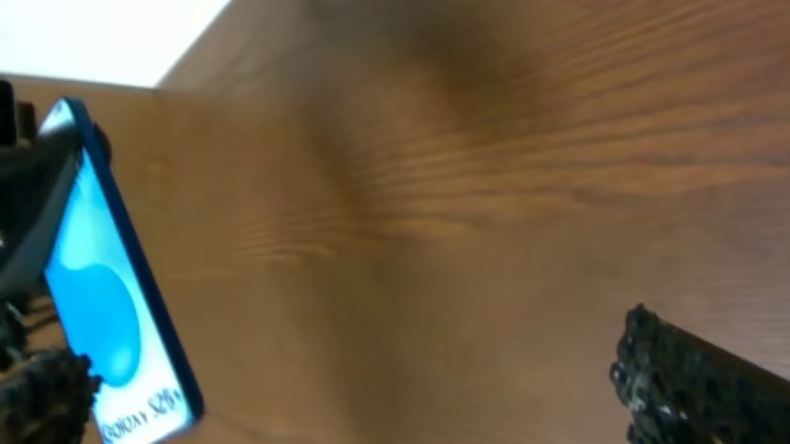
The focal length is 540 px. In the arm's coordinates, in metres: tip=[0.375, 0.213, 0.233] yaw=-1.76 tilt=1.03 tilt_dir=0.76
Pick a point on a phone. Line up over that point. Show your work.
Phone: pixel (115, 321)
Spot straight below the gripper: (770, 291)
Gap right in the picture ≈ -0.166 m
Gap up in the picture ≈ -0.014 m
Picture right, in the arm's axes = (cos(yaw), sin(yaw)) = (cos(-1.76), sin(-1.76)) = (-0.188, -0.982)
Picture up, in the arm's axes = (-sin(yaw), cos(yaw)) = (0.982, -0.188)
Move = gap right * picture right + gap up * picture up = -0.166 * (-0.188, -0.982) + (-0.014) * (0.982, -0.188) = (0.017, 0.166) m
Goal = tip + move = (0.375, 0.213) + (0.017, 0.166) = (0.392, 0.379) m
Length of the move = sqrt(0.017^2 + 0.166^2) = 0.167 m
Already lined up (within 0.02 m)? 0.167 >= 0.02, so no
